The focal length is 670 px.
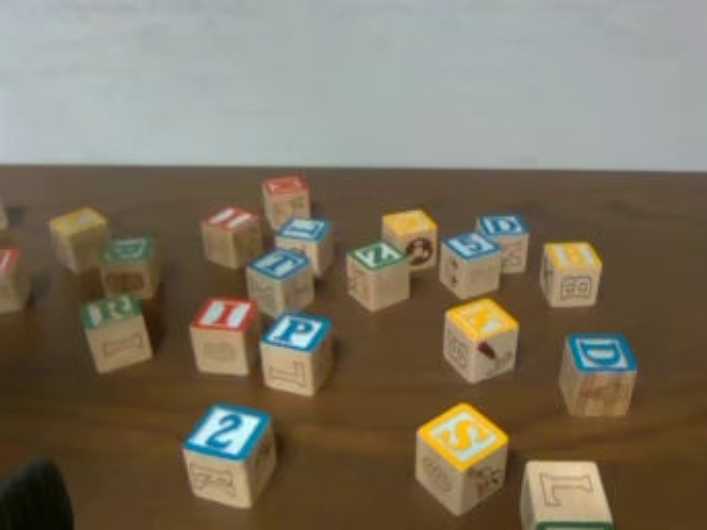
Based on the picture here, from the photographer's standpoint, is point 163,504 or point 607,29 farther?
point 607,29

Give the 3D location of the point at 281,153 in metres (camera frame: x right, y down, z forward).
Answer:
(-0.065, -0.102, 0.622)

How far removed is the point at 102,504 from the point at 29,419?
0.08 metres

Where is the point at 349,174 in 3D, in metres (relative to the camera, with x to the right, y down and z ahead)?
(-0.002, -0.082, 0.610)

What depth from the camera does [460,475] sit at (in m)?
0.27

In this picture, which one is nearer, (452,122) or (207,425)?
(207,425)

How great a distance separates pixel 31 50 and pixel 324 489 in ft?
1.58

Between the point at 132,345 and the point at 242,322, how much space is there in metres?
0.07

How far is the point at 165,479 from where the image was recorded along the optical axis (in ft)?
1.02

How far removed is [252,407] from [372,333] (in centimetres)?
8.7

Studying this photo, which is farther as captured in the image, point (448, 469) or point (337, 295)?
point (337, 295)

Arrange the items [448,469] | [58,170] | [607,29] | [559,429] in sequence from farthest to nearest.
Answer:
[58,170] → [607,29] → [559,429] → [448,469]

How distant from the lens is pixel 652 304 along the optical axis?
414mm

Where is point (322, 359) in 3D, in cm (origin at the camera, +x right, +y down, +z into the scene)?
(-1.5, 5.0, 35.3)

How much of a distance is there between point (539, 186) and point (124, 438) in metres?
0.39

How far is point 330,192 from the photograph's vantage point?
1.889ft

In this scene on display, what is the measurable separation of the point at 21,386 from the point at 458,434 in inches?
9.56

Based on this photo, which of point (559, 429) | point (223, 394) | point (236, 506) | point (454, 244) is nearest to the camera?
point (236, 506)

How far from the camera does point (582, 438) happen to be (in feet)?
1.05

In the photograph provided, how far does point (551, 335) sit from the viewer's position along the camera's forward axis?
1.281ft

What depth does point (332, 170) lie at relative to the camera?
620 mm

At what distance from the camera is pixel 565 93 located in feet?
1.87

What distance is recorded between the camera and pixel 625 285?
0.43 metres
